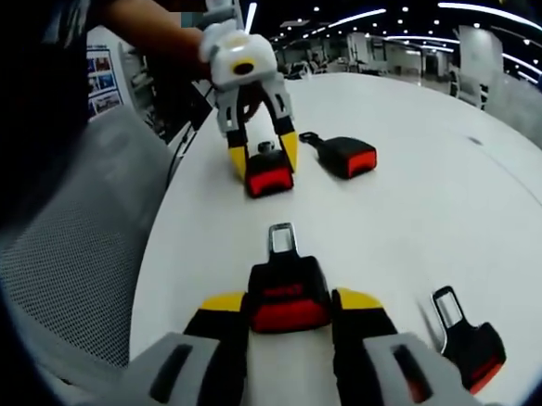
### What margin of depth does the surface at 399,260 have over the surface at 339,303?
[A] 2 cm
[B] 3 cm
[B]

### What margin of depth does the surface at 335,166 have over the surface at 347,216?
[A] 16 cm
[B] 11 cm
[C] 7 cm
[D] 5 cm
[D]

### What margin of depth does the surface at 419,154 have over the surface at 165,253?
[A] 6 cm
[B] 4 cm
[B]

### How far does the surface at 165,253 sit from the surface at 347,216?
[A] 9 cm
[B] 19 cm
[B]

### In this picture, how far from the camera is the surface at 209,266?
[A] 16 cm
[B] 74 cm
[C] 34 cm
[A]

